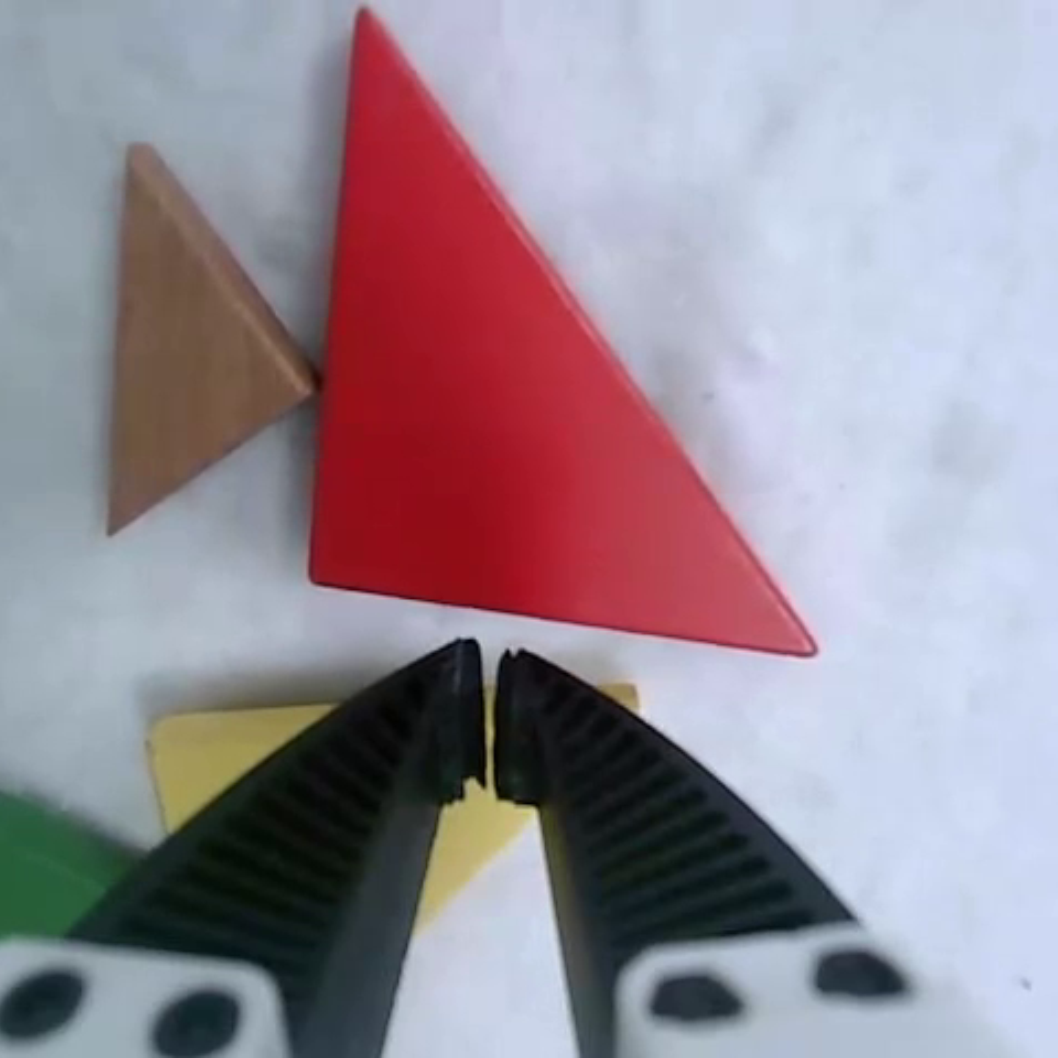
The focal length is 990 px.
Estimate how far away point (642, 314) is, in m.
0.119
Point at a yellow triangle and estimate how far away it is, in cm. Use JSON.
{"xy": [219, 761], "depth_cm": 13.6}
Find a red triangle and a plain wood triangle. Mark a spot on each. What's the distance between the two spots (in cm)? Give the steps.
Red triangle: pixel (481, 441), depth ≈ 11.9 cm
Plain wood triangle: pixel (184, 344), depth ≈ 11.5 cm
Difference in the image plane ≈ 3.6 cm
Depth difference = 11.9 − 11.5 = 0.4 cm
Straight-line distance = √(difference in the image plane² + depth difference²) = √(3.6² + 0.4²) = 3.6 cm
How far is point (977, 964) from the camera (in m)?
0.149
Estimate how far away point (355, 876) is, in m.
0.089
